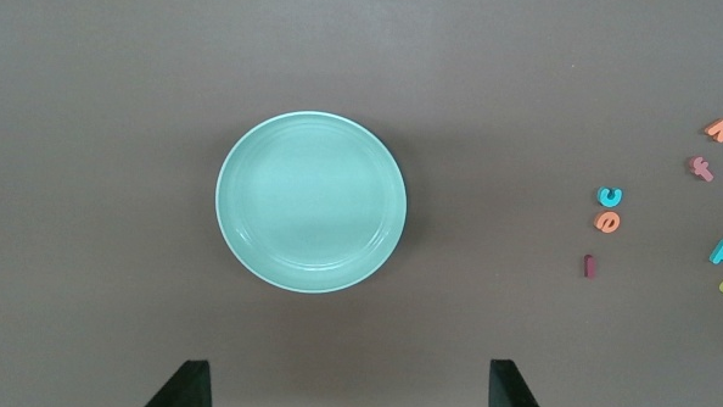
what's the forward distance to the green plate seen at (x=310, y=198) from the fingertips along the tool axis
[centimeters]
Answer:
The green plate seen at (x=310, y=198) is 35 cm ahead.
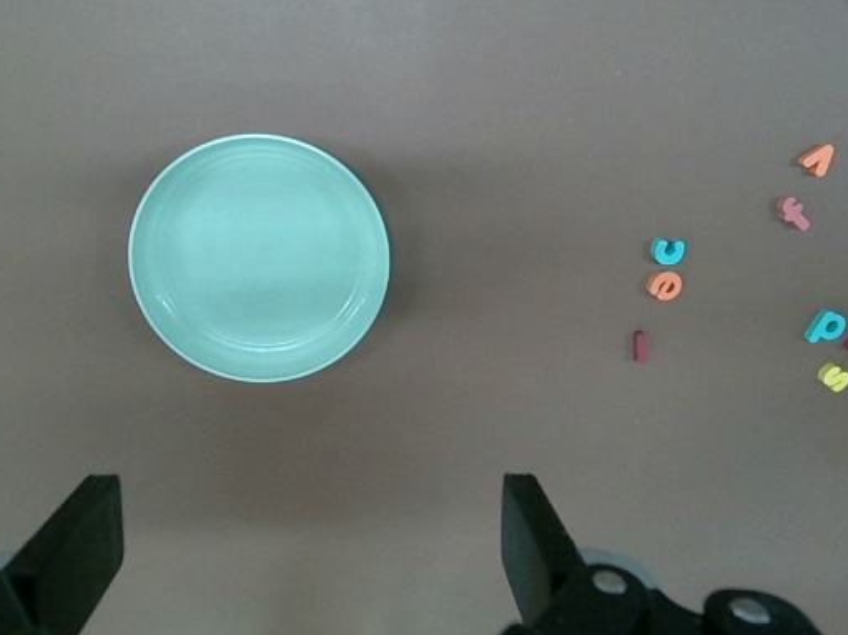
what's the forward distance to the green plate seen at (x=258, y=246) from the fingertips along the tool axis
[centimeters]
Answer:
The green plate seen at (x=258, y=246) is 35 cm ahead.
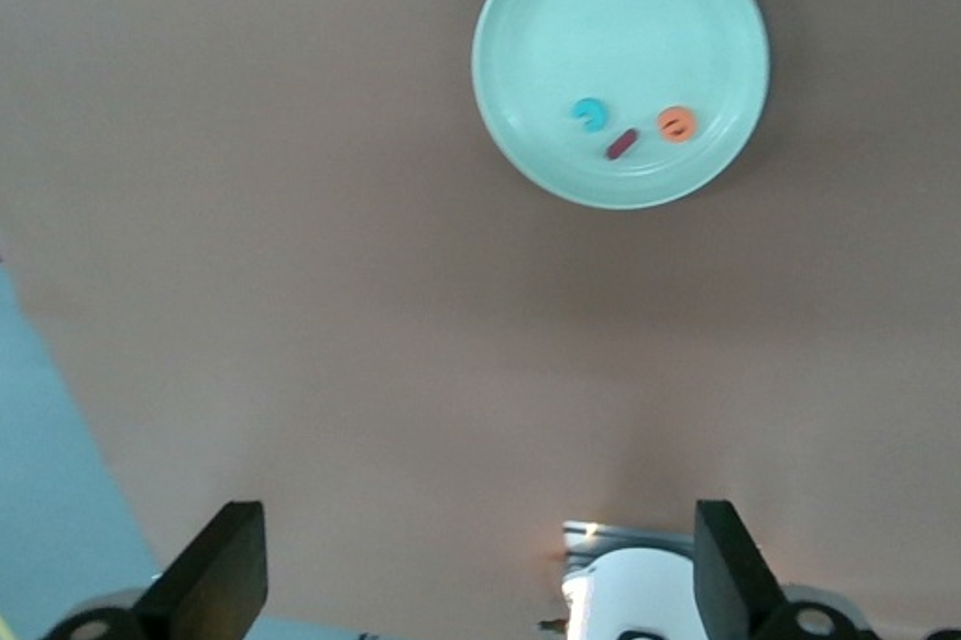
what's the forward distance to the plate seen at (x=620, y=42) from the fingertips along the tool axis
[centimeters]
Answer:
The plate seen at (x=620, y=42) is 35 cm ahead.
